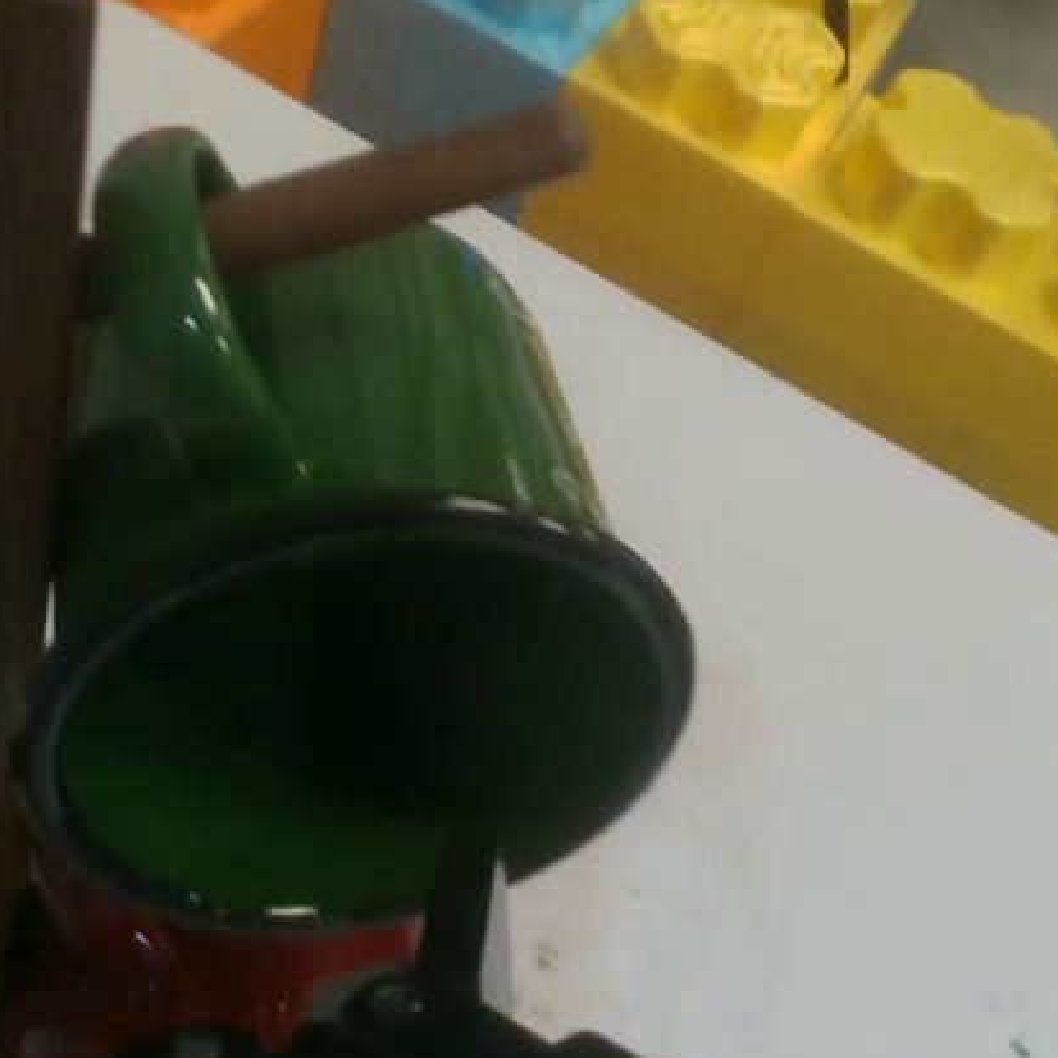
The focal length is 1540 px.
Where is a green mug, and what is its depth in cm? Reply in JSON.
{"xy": [362, 628], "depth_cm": 25.8}
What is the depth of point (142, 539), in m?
0.177
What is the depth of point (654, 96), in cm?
91.0
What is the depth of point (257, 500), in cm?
17.2
